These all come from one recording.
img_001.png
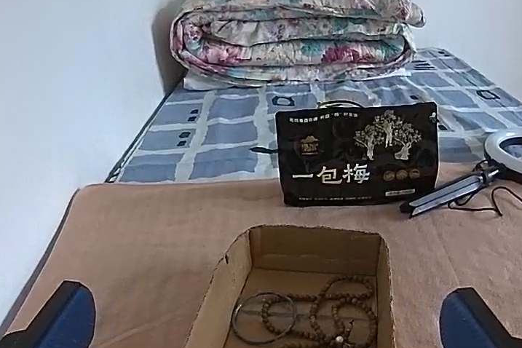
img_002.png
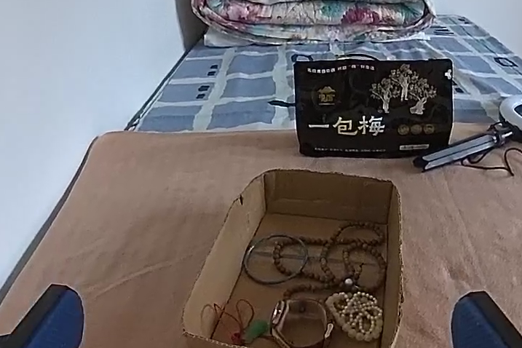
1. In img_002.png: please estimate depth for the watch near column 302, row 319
40.2 cm.
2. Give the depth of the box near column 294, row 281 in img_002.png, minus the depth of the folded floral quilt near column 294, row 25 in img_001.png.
-78.2 cm.
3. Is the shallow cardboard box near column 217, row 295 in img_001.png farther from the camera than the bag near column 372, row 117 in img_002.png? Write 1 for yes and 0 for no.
0
